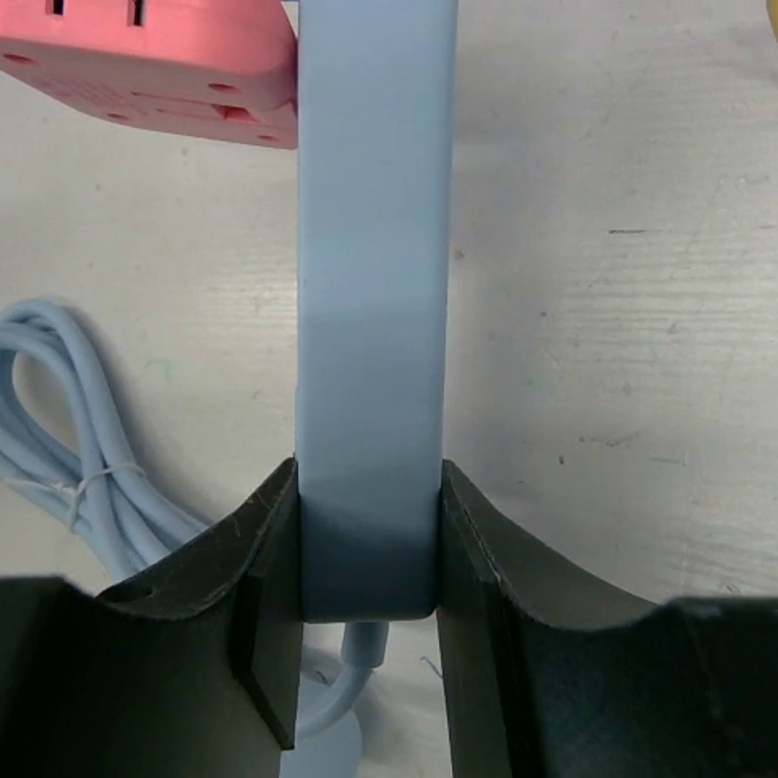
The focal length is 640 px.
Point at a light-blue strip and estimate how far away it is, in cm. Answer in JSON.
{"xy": [376, 57], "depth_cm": 10.6}
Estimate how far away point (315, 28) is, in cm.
10.5
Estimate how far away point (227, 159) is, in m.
0.23
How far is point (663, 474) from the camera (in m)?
0.17
